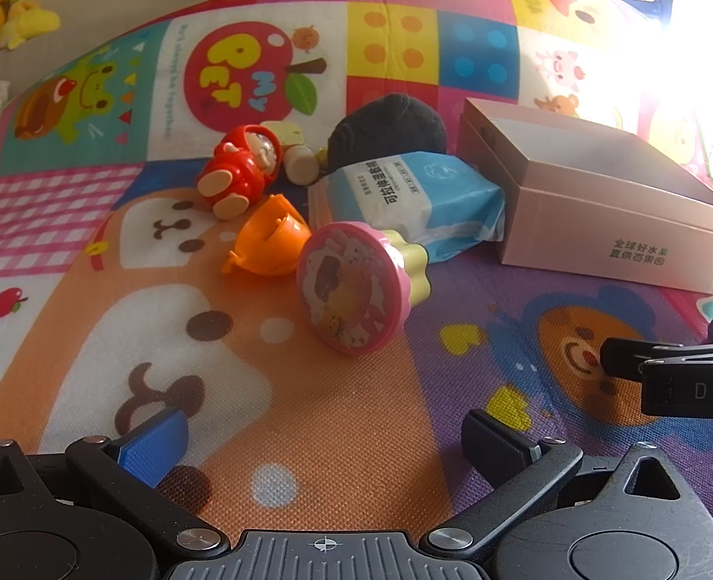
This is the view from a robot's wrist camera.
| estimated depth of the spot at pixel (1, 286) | 21 cm |
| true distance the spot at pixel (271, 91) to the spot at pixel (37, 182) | 27 cm |
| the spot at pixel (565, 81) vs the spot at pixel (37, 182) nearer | The spot at pixel (37, 182) |
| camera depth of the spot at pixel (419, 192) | 23 cm |
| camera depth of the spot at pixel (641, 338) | 21 cm |
